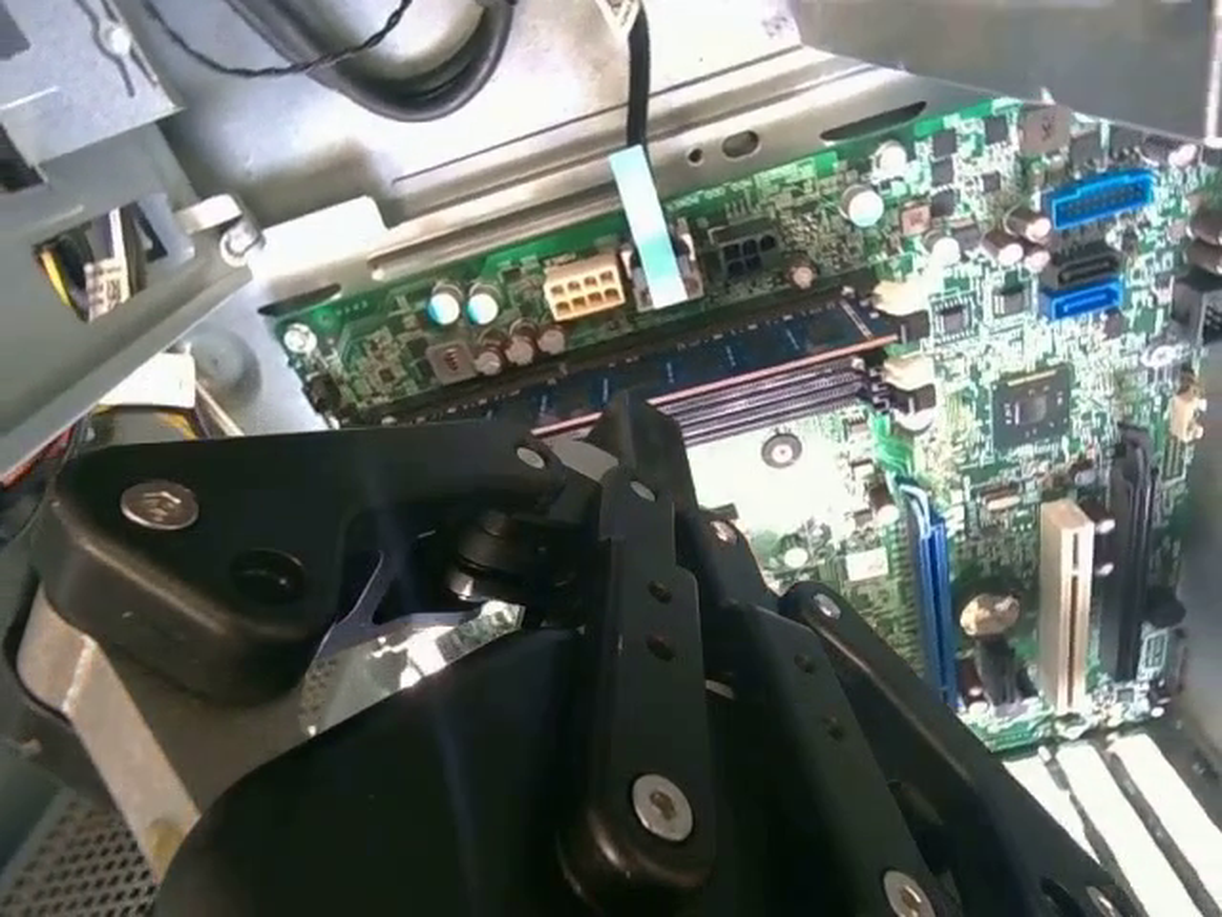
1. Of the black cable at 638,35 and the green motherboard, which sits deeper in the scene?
the green motherboard
